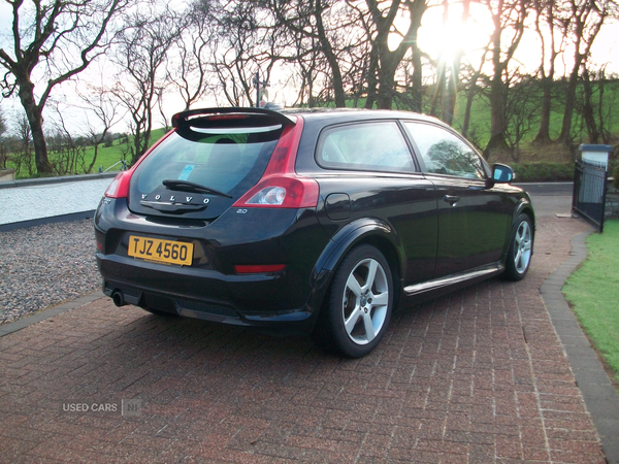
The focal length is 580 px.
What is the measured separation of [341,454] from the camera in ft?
8.52

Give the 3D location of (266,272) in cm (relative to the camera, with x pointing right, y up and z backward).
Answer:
(-24, -23, -324)

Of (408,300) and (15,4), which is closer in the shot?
(408,300)

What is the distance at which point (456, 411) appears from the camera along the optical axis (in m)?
3.00

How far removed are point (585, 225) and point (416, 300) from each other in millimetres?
7767

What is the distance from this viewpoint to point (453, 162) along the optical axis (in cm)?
501

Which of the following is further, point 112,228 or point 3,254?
point 3,254

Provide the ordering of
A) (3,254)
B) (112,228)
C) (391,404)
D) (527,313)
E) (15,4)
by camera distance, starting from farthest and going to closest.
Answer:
(15,4), (3,254), (527,313), (112,228), (391,404)

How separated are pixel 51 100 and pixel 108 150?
371cm

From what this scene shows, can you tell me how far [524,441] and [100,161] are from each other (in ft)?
78.3

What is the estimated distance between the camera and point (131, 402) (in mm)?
3105

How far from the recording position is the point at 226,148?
12.0 feet

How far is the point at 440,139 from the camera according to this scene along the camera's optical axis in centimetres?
493

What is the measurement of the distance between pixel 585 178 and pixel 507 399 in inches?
372

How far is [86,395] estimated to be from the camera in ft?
10.5

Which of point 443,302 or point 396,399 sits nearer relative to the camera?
point 396,399

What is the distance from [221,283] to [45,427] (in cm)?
113

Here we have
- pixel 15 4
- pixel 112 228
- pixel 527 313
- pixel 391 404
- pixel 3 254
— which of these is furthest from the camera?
pixel 15 4

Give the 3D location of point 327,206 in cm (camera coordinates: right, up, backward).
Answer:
(11, 15, -343)

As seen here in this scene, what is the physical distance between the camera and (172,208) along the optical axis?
3.49m

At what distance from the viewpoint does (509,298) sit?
17.4 ft

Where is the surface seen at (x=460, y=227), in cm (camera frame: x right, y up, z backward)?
(125, 4, -474)

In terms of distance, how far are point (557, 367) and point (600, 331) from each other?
959mm
